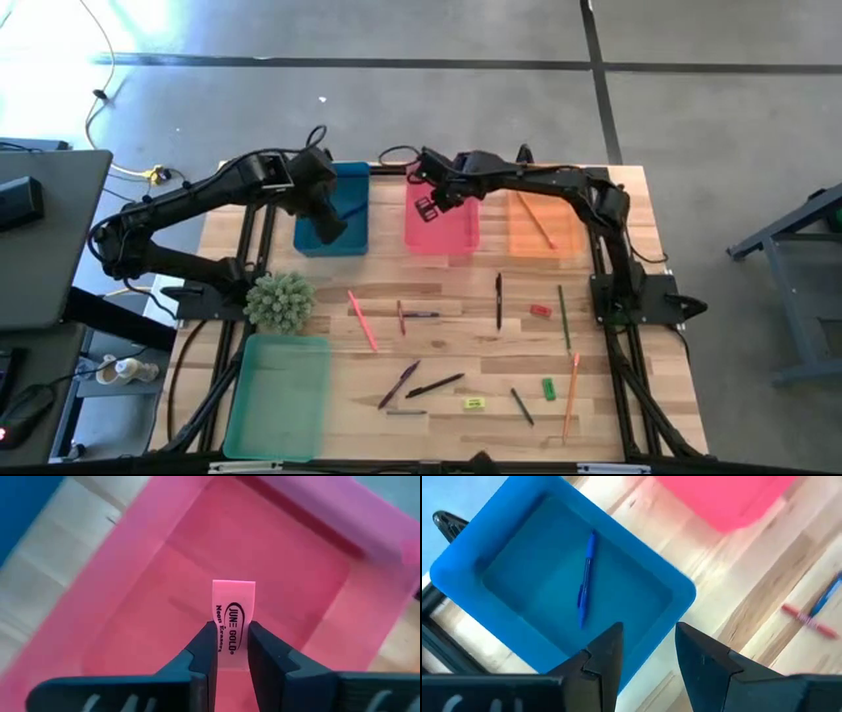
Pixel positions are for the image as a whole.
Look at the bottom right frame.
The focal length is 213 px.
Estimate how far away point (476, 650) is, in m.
0.300
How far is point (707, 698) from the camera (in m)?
0.072
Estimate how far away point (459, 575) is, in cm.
27.2
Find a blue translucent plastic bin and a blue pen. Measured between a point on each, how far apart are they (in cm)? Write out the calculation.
Blue translucent plastic bin: at (481, 548), depth ≈ 27.7 cm
Blue pen: at (586, 577), depth ≈ 29.8 cm
Gap in the image plane ≈ 13.9 cm
Depth gap = 29.8 − 27.7 = 2.1 cm
Straight-line distance = √(gap in the image plane² + depth gap²) = √(13.9² + 2.1²) = 14.1 cm
